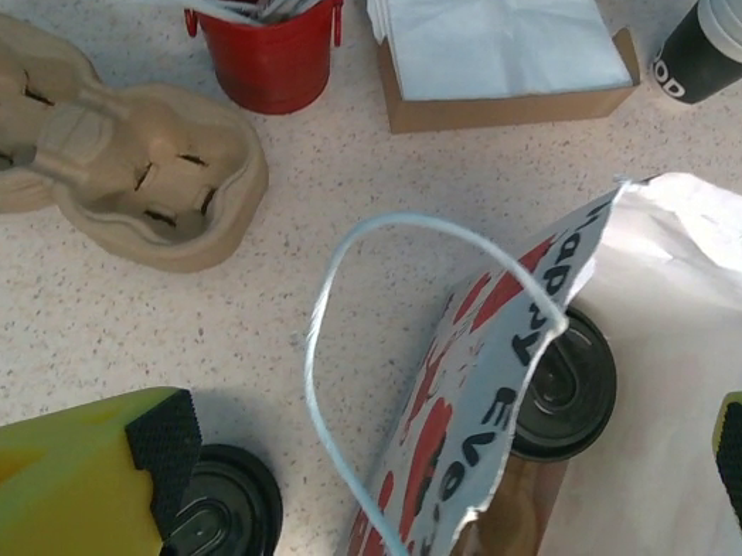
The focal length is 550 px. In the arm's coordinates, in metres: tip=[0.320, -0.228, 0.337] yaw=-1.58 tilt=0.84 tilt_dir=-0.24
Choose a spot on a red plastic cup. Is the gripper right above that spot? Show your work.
Red plastic cup: at (272, 68)
Where the gripper would land: (340, 409)
Gap right in the picture ~ -0.067 m
Gap up in the picture ~ 0.223 m
Picture right, in the arm's axes = (cos(yaw), sin(yaw)) = (cos(-1.58), sin(-1.58)) = (-0.009, -1.000)
Picture up, in the arm's axes = (-sin(yaw), cos(yaw)) = (1.000, -0.009)
Move = gap right * picture right + gap up * picture up = -0.067 * (-0.009, -1.000) + 0.223 * (1.000, -0.009) = (0.224, 0.065) m
Goal = tip + move = (0.320, -0.228) + (0.224, 0.065) = (0.544, -0.163) m
Length of the move = sqrt(0.224**2 + 0.065**2) = 0.233 m
Lined up (within 0.02 m)? 0.233 >= 0.02, so no
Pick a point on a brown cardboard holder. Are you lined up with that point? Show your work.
Brown cardboard holder: at (156, 170)
Where the gripper would land: (340, 409)
Gap right in the picture ~ -0.135 m
Gap up in the picture ~ 0.150 m
Picture right, in the arm's axes = (cos(yaw), sin(yaw)) = (cos(-1.58), sin(-1.58)) = (-0.009, -1.000)
Picture up, in the arm's axes = (-sin(yaw), cos(yaw)) = (1.000, -0.009)
Move = gap right * picture right + gap up * picture up = -0.135 * (-0.009, -1.000) + 0.150 * (1.000, -0.009) = (0.151, 0.134) m
Goal = tip + move = (0.320, -0.228) + (0.151, 0.134) = (0.471, -0.094) m
Length of the move = sqrt(0.151**2 + 0.134**2) = 0.202 m
Lined up (within 0.02 m)? 0.202 >= 0.02, so no
